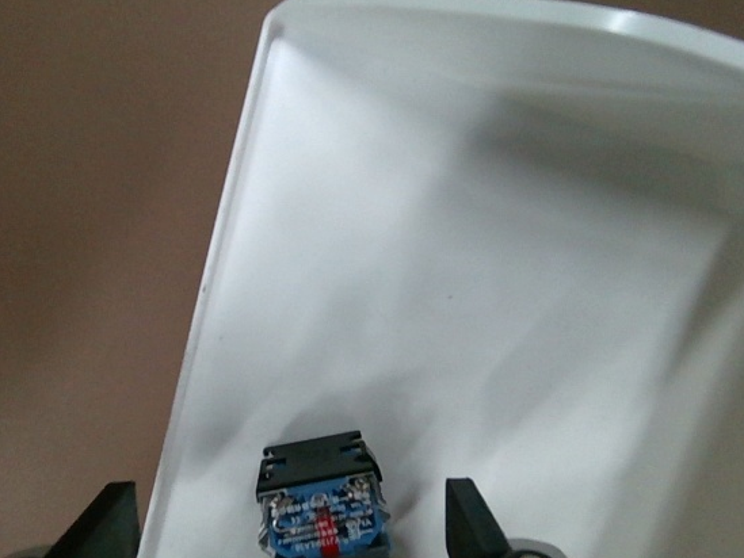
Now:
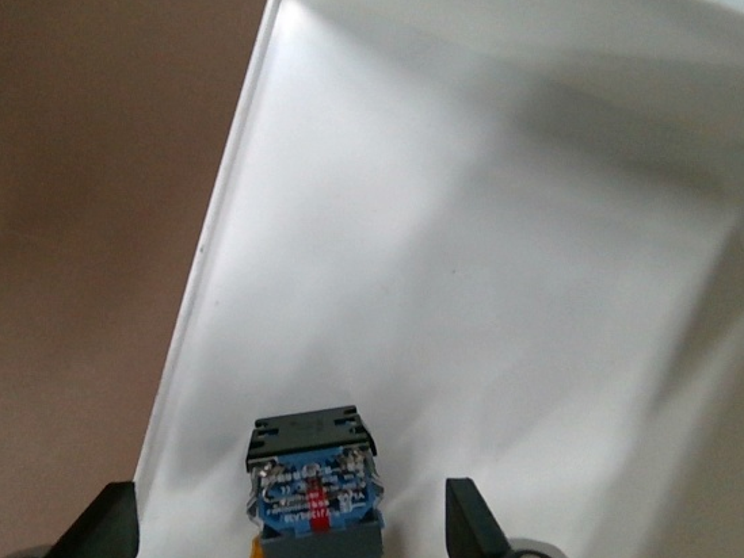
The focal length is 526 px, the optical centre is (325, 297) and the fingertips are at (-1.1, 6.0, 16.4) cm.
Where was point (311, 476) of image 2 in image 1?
[319, 506]
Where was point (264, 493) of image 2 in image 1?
[275, 524]
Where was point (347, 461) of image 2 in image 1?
[354, 489]
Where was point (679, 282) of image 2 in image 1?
[675, 288]
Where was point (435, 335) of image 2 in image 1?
[432, 353]
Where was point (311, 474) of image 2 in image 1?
[319, 504]
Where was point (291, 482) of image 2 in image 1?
[301, 512]
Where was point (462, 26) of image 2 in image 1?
[438, 58]
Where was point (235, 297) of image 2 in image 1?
[238, 331]
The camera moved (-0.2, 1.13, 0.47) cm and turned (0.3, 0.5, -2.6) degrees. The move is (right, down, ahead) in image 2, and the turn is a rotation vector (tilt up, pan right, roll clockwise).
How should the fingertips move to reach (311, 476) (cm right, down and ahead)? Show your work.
In image 1: (319, 506)
Lens distortion: small
Without the rotation = (319, 506) rotated by (-0.3, -0.5, 2.6) degrees = (305, 509)
Shift in y = 509 - 476 = 33 px
Pixels from centre = 509 - 297 = 212 px
Depth = (focal length · move down - pixels from centre · move ahead) / shift = (526 · 1.13 - 212 · 0.47) / 33 = (594.38 - 99.64) / 33 = 494.74 / 33 = 15.0 cm
Right of the camera = (x - centre x) · depth / focal length = (311 - 325) · 15.0 / 526 = -0.4 cm
Down from the camera = (y - centre y) · depth / focal length = (476 - 297) · 15.0 / 526 = 5.1 cm
Offset = (right, down, depth) - fingertips = (-0.4, 5.1, 15.0) - (-1.1, 6.0, 16.4) = (0.7, -0.9, -1.4) cm
Between the fingers? yes
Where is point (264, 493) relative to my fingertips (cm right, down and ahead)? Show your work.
In image 1: (275, 524)
Lens distortion: small
Without the rotation = (275, 524) rotated by (-0.3, -0.5, 2.6) degrees = (260, 525)
Shift in y = 525 - 493 = 32 px
Pixels from centre = 525 - 297 = 228 px
Depth = (focal length · move down - pixels from centre · move ahead) / shift = (526 · 1.13 - 228 · 0.47) / 32 = (594.38 - 107.16) / 32 = 487.22 / 32 = 15.2 cm
Right of the camera = (x - centre x) · depth / focal length = (264 - 325) · 15.2 / 526 = -1.8 cm
Down from the camera = (y - centre y) · depth / focal length = (493 - 297) · 15.2 / 526 = 5.7 cm
Offset = (right, down, depth) - fingertips = (-1.8, 5.7, 15.2) - (-1.1, 6.0, 16.4) = (-0.7, -0.3, -1.2) cm
Between the fingers? yes
